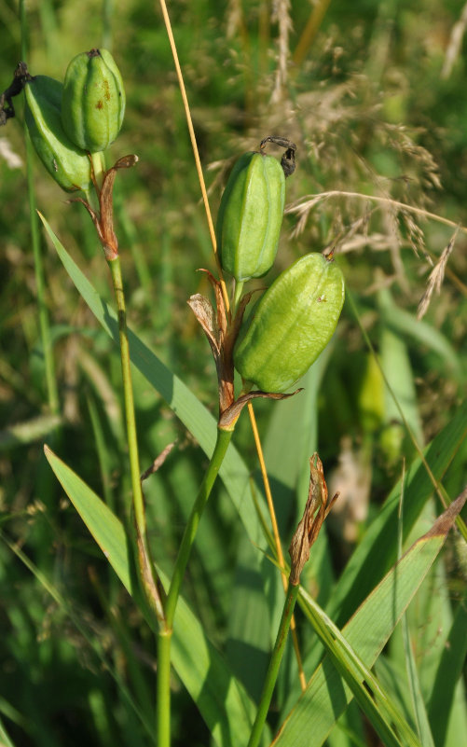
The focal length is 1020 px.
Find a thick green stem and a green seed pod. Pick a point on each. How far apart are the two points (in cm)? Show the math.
Thick green stem: at (175, 587), depth ≈ 29.4 cm
Green seed pod: at (291, 324), depth ≈ 26.6 cm
Offset in the image plane ≈ 8.1 cm
Depth offset = 29.4 − 26.6 = 2.8 cm
Total distance = √(offset in the image plane² + depth offset²) = √(8.1² + 2.8²) = 8.6 cm
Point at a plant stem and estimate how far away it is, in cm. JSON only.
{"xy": [128, 399], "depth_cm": 29.6}
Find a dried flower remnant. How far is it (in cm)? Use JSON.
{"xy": [309, 519], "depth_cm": 27.2}
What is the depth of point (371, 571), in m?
0.350
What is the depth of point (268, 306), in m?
0.268
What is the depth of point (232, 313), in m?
0.285
